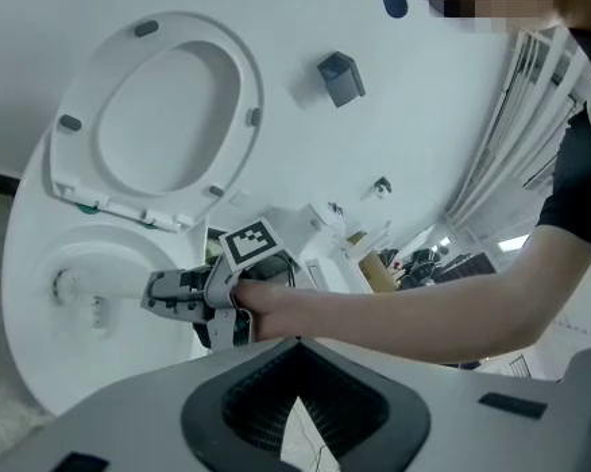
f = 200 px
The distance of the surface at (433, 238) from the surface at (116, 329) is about 637.6 cm.
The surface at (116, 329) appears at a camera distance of 37.5 cm.
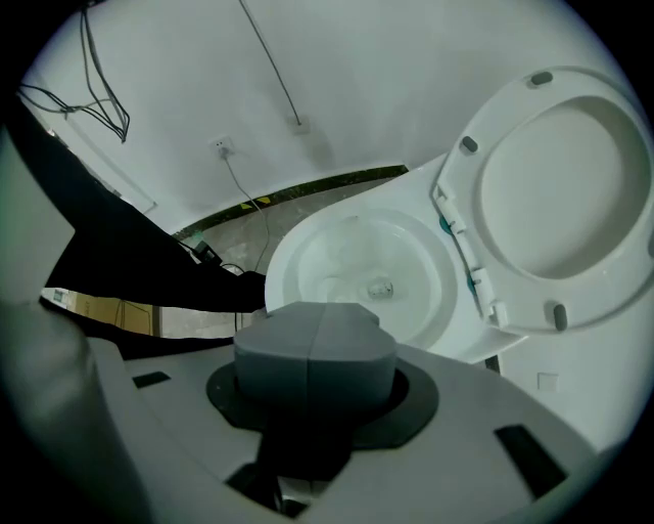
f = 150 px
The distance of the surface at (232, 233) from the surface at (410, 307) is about 92.6 cm.
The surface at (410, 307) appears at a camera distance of 35.5 cm.
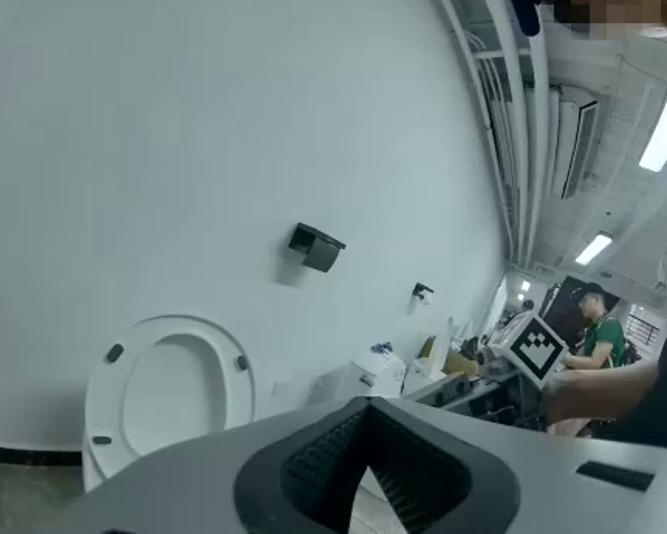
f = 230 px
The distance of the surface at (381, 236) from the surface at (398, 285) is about 44.1 cm.
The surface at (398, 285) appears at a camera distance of 151.8 cm.
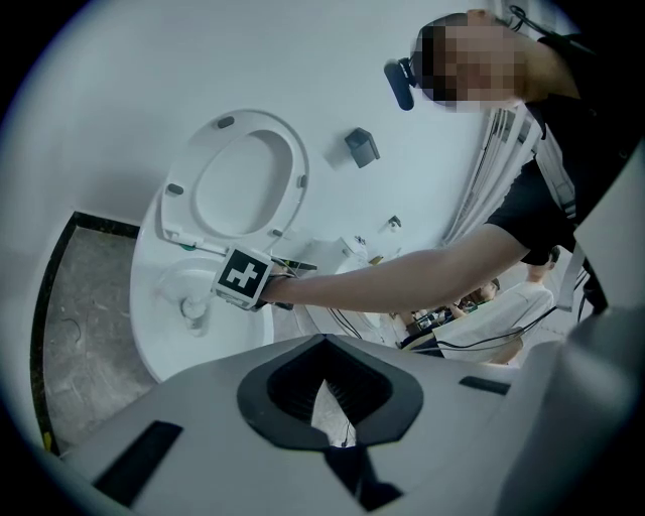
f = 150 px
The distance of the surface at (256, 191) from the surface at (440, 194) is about 234.4 cm.
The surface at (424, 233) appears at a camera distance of 280.9 cm.
